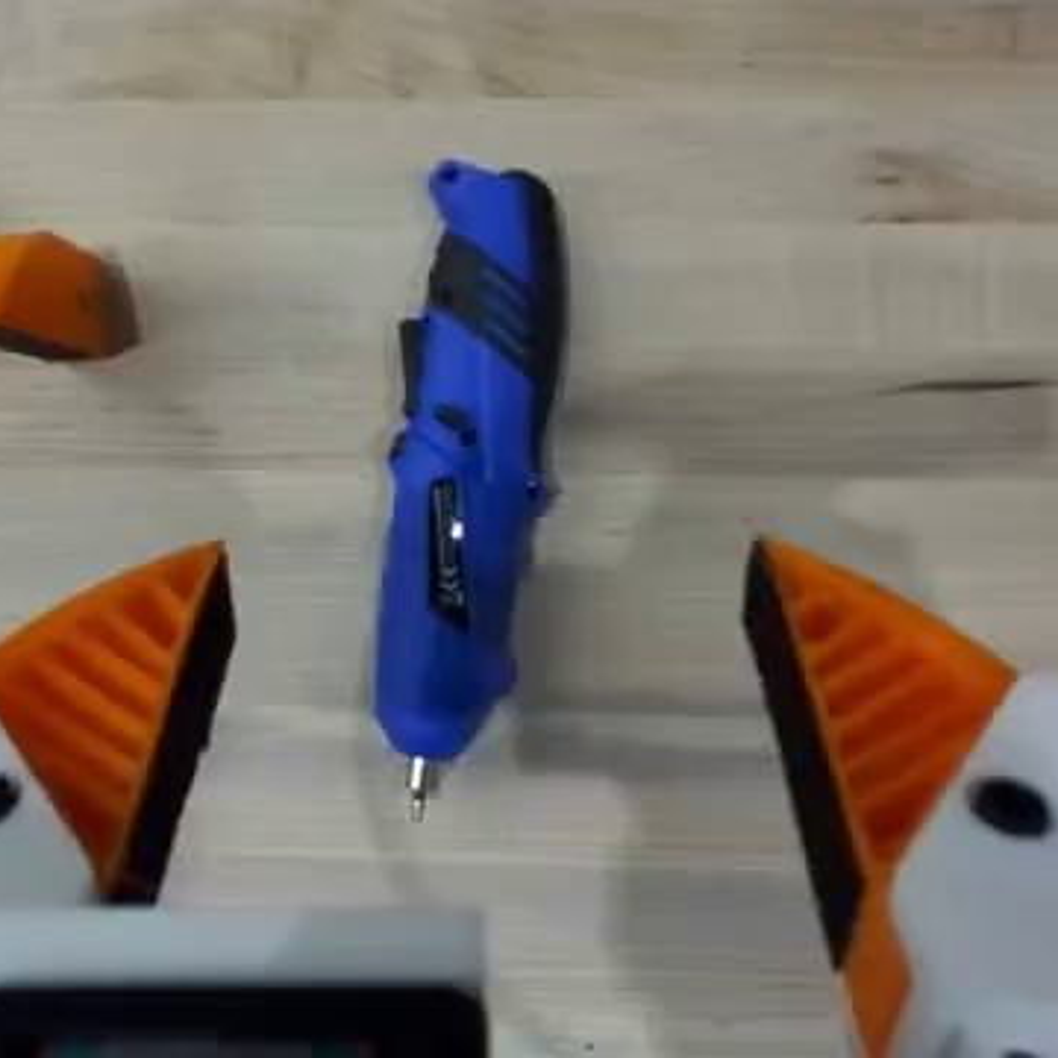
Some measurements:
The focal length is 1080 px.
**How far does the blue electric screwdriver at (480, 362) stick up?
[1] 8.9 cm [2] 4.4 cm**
2

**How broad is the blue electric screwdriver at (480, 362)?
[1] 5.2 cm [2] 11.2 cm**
1

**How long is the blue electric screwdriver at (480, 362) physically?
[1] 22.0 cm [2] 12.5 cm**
1

